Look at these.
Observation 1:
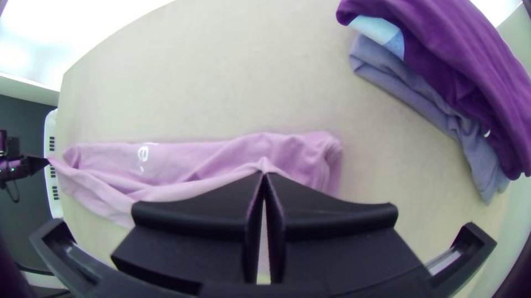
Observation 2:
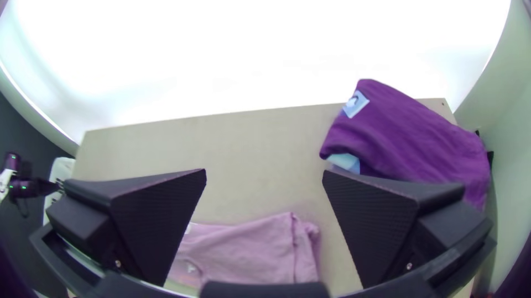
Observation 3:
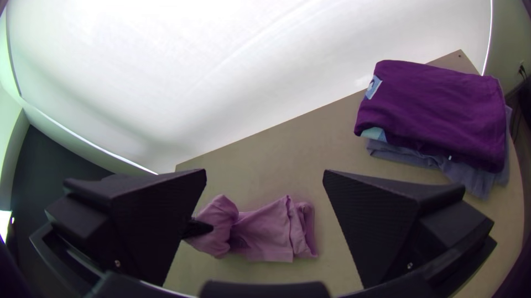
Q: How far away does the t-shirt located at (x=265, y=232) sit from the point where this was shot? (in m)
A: 0.394 m
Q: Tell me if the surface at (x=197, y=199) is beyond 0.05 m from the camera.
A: yep
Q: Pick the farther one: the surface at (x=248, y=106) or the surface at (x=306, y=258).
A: the surface at (x=248, y=106)
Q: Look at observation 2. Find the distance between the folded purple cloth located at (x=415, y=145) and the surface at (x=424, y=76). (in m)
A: 0.271 m
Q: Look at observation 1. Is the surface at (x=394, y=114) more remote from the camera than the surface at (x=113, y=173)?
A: nope
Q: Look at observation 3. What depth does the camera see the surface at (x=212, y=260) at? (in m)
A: 0.468 m
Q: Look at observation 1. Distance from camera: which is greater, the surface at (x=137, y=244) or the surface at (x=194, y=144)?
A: the surface at (x=194, y=144)
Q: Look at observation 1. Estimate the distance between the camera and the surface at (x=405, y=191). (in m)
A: 0.146 m
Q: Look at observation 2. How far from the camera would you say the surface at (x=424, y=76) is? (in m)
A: 0.339 m
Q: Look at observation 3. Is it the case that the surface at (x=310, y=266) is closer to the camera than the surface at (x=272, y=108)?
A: yep
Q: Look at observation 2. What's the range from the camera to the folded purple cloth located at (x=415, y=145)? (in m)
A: 0.210 m
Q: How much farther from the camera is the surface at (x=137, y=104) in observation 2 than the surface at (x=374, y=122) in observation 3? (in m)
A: 0.138 m
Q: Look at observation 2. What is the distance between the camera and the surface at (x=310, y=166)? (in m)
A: 0.305 m
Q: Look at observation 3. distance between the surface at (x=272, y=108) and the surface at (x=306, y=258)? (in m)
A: 0.409 m
